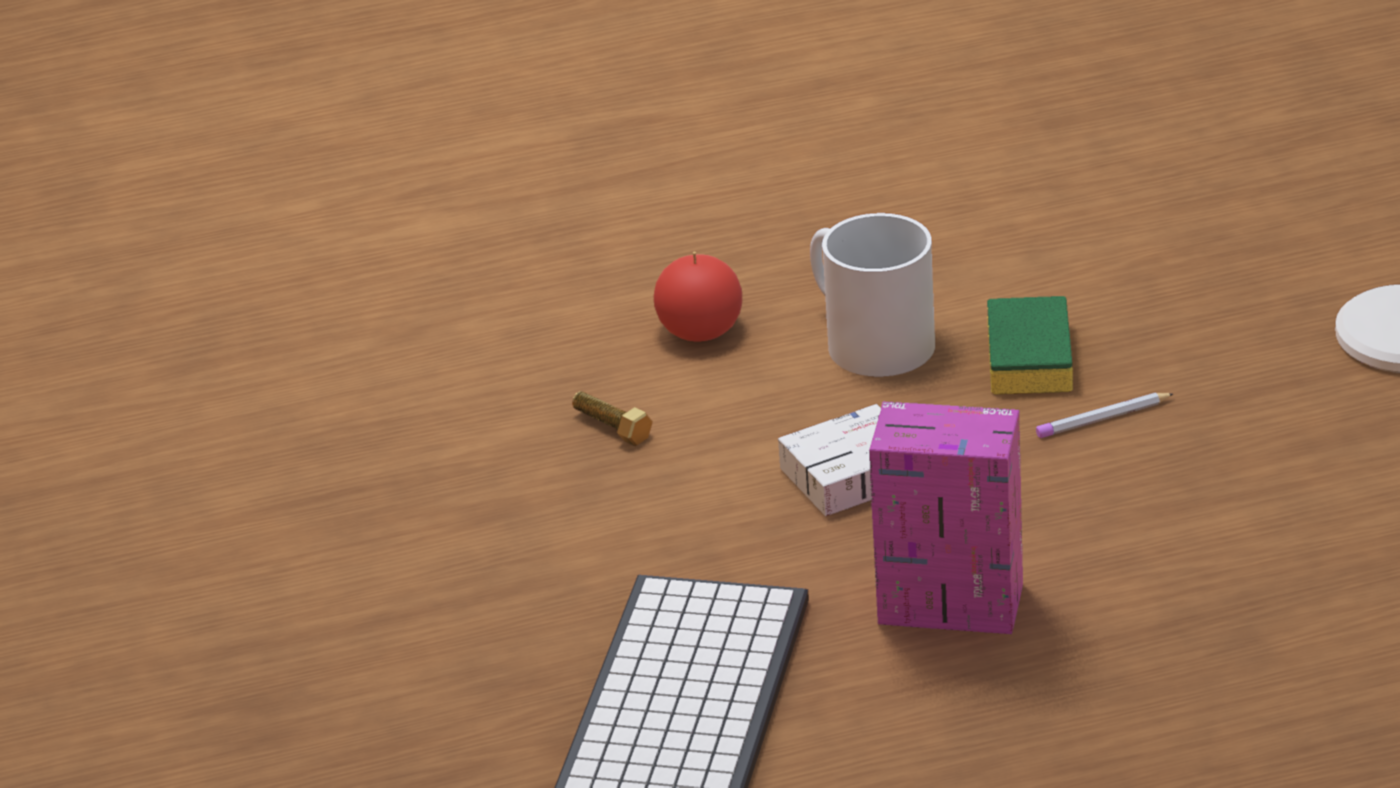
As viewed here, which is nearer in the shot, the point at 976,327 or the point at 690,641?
the point at 690,641

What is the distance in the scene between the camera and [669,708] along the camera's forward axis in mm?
2509

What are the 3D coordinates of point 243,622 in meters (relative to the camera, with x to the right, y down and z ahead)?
(-0.341, 0.171, 2.654)

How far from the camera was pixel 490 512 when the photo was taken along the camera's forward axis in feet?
9.016

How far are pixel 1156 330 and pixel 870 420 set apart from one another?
0.923 feet

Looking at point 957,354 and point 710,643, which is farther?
point 957,354

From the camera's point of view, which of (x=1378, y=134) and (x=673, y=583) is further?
(x=1378, y=134)

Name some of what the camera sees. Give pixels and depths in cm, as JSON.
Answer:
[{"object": "pencil", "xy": [1100, 414], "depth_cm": 278.8}, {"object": "mug", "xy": [876, 293], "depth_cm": 282.2}]

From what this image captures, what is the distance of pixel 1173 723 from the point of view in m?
2.484

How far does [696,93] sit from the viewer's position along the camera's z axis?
10.728 ft

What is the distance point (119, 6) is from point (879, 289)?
1.025 m

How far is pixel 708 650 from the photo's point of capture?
2.560 m

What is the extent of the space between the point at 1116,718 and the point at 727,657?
0.281m

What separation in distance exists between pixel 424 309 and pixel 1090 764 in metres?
0.808

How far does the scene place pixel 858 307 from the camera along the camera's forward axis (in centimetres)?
283.3

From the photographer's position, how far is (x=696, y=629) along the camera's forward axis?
8.473 ft

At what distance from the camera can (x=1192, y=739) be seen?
97.18 inches

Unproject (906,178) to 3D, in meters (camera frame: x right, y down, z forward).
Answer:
(0.181, -0.189, 3.119)
